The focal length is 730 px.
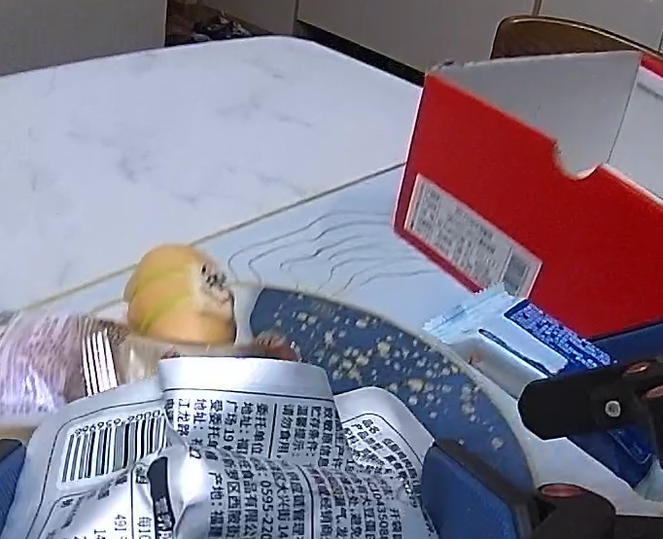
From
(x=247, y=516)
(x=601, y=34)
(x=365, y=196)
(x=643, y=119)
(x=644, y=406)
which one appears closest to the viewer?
(x=247, y=516)

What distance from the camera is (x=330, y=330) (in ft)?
1.244

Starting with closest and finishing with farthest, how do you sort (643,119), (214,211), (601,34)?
(214,211), (643,119), (601,34)

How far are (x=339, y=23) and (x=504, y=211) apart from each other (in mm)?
2438

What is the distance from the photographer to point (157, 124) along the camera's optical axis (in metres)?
0.542

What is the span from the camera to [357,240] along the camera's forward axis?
0.455 metres

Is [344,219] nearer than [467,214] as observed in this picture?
No

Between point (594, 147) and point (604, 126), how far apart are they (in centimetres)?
2.0

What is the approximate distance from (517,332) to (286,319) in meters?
0.162

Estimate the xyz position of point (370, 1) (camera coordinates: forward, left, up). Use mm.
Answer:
(2522, -162, 968)

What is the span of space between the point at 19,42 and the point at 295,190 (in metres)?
0.957

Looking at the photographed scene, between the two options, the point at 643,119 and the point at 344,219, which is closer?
the point at 344,219

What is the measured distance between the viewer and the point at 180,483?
0.119m

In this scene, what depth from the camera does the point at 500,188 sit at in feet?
1.284

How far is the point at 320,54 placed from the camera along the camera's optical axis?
0.735m

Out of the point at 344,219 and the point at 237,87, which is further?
the point at 237,87

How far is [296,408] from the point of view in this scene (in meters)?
0.140

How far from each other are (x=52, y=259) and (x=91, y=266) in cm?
2.4

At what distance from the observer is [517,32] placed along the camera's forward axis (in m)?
0.998

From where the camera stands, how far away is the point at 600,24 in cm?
197.6

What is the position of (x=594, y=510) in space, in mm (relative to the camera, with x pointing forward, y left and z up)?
(94, -38, -33)

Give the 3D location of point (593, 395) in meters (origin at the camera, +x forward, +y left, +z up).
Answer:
(0.187, -0.072, -0.033)

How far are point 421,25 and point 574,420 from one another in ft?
7.868
